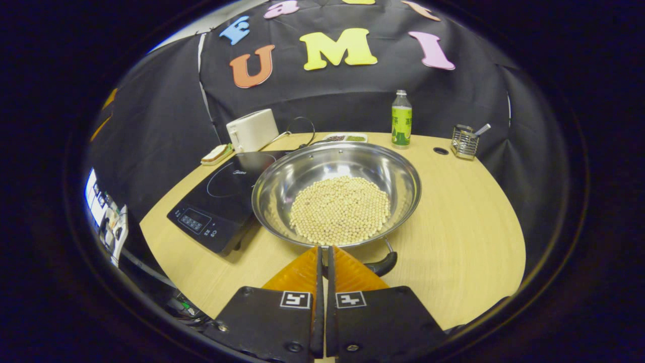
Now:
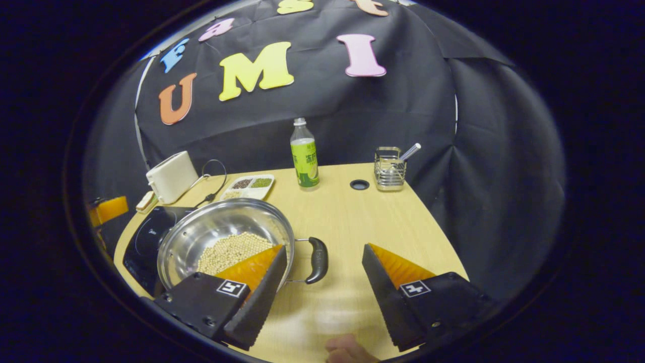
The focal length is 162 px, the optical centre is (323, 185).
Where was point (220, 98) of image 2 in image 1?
[306, 67]
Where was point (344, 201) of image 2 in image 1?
[432, 160]
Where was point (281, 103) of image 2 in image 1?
[365, 78]
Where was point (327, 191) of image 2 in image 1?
[416, 151]
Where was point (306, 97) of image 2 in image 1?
[388, 76]
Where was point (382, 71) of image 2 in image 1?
[452, 66]
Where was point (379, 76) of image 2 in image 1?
[450, 69]
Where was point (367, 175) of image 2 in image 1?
[445, 145]
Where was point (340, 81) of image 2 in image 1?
[418, 68]
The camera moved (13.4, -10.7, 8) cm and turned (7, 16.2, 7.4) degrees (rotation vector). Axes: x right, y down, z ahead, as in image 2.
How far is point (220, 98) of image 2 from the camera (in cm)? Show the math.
Match in image 1: (306, 67)
Lens distortion: too large to triangulate
Estimated depth ≈ 53.1 cm
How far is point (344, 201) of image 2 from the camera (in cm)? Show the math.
Match in image 1: (432, 160)
Lens distortion: too large to triangulate
Estimated depth ≈ 38.9 cm
